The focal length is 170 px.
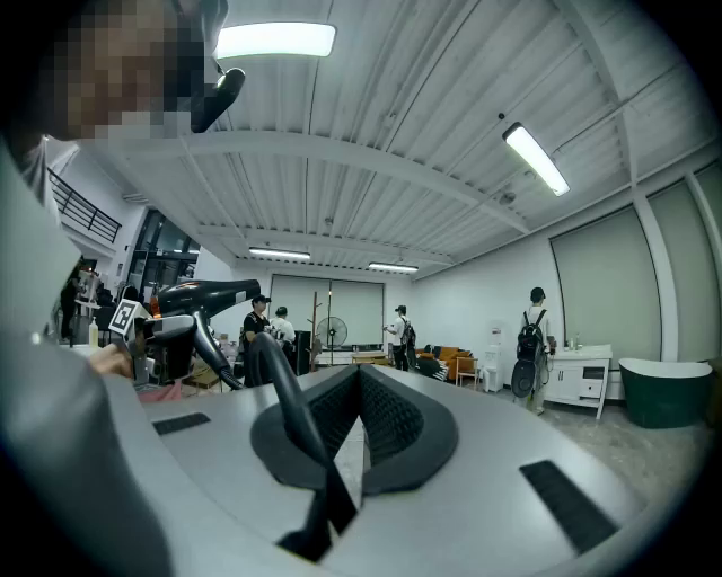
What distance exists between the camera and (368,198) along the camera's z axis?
2.075 m

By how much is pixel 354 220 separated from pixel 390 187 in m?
0.874

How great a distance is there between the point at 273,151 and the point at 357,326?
461.5 centimetres

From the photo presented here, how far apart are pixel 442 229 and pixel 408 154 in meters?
1.652

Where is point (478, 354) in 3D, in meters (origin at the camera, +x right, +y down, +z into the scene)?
(2.437, 1.446, 3.010)

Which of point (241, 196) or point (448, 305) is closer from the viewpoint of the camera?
point (241, 196)

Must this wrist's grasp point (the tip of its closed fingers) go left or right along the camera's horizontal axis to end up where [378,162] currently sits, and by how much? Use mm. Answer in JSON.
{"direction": "right", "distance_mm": 152}

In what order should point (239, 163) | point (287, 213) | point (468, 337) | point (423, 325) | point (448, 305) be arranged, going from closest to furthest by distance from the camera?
1. point (239, 163)
2. point (287, 213)
3. point (468, 337)
4. point (448, 305)
5. point (423, 325)

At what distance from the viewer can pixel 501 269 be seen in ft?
9.064

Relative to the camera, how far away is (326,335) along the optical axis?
4322mm

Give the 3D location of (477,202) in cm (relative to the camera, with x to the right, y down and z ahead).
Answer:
(134.1, -96.2, 164.1)

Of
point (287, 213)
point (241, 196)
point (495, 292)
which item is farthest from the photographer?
point (495, 292)

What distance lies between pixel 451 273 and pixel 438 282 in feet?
1.726

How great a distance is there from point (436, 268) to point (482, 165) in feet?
10.731

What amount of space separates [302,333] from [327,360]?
116.0 cm

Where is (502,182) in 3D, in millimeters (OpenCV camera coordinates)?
(1635, -1202, 1467)

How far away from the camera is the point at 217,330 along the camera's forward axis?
12.497 ft

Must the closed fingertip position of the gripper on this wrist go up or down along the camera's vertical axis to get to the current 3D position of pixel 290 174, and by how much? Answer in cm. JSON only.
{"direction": "up", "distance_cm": 128.4}

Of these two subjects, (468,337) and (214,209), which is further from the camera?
(468,337)

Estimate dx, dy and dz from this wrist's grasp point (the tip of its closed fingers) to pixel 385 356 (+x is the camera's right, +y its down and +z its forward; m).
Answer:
(0.635, 1.873, 4.259)

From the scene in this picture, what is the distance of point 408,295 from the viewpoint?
17.993ft

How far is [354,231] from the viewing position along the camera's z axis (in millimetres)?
2926

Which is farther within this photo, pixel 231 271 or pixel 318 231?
pixel 231 271

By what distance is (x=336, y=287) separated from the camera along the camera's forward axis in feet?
16.639

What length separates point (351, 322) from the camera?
197.41 inches

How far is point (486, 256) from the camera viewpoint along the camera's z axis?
3.092 meters

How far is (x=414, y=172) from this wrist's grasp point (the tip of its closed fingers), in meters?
1.769
